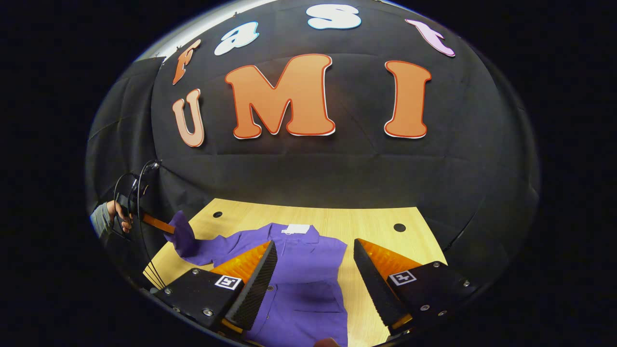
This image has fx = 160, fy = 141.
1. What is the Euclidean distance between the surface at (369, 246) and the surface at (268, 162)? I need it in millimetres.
about 507 millimetres
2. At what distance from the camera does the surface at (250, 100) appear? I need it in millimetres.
about 413 millimetres
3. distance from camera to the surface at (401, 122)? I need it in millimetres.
about 389 millimetres
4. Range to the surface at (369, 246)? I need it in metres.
about 0.124 metres
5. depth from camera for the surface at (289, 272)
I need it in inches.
about 14.3 inches
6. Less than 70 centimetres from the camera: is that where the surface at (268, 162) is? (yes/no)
yes
